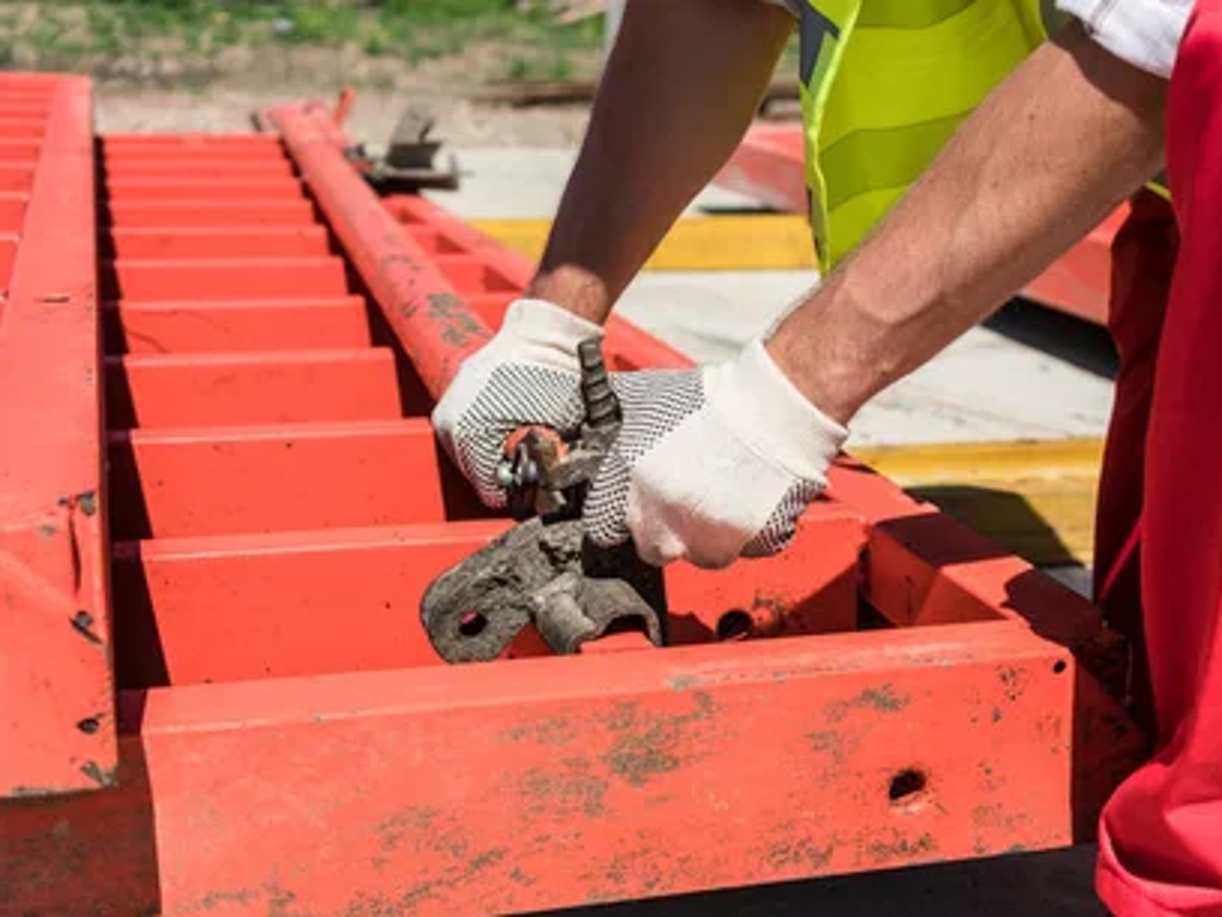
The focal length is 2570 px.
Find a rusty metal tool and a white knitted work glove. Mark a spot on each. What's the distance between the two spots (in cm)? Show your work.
Rusty metal tool: pixel (549, 549), depth ≈ 159.0 cm
White knitted work glove: pixel (711, 462), depth ≈ 147.3 cm
Gap across the image ≈ 10.9 cm
Depth gap = 159.0 − 147.3 = 11.7 cm
Total distance = √(gap across the image² + depth gap²) = √(10.9² + 11.7²) = 16.0 cm
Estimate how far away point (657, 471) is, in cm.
147.8
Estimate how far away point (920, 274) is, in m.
1.420
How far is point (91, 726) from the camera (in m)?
1.292
